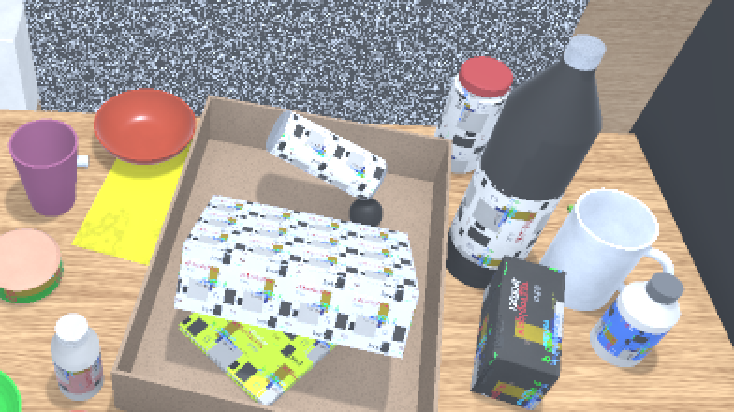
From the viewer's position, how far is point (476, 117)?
0.98 meters

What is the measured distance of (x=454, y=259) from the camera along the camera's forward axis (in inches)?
36.84

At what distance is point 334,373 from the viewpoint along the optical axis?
83.0 centimetres

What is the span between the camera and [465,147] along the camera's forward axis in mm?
1019

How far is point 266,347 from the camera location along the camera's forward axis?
0.82 m

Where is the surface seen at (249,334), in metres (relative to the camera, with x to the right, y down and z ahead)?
(-0.124, 0.136, 0.827)

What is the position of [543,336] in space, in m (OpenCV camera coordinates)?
(0.167, 0.129, 0.828)

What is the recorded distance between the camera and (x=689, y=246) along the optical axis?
1.04 metres

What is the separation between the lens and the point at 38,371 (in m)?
0.76

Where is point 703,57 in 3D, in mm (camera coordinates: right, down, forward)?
(382, -174, 1039)

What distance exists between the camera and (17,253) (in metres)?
0.81

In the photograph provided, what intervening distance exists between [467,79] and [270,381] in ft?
1.37

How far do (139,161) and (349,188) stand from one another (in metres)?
0.26

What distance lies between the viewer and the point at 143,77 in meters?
1.34

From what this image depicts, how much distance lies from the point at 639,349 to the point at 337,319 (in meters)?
0.33
